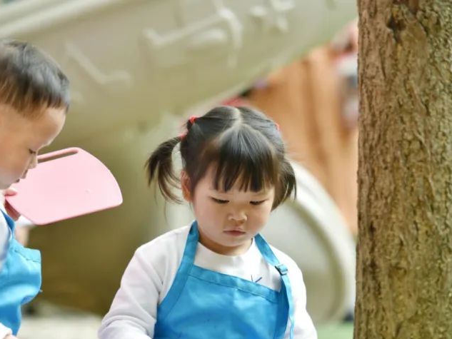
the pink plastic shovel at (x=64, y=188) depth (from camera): 9 feet
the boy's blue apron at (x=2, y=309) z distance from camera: 8 feet
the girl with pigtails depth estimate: 9 feet
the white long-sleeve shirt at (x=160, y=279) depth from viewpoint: 9 feet
